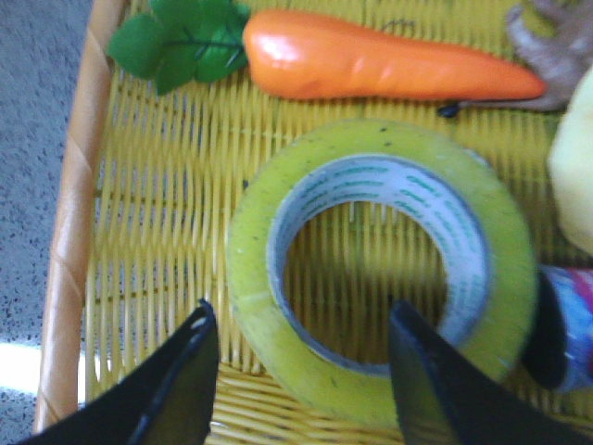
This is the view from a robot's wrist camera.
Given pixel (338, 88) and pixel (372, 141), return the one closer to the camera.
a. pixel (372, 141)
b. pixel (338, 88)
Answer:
a.
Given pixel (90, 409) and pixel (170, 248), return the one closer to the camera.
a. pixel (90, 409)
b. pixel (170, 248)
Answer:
a.
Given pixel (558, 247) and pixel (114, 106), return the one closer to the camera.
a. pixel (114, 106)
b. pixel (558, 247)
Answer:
a.
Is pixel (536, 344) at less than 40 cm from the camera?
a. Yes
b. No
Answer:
a.
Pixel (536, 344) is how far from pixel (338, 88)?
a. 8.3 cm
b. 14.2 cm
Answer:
b.
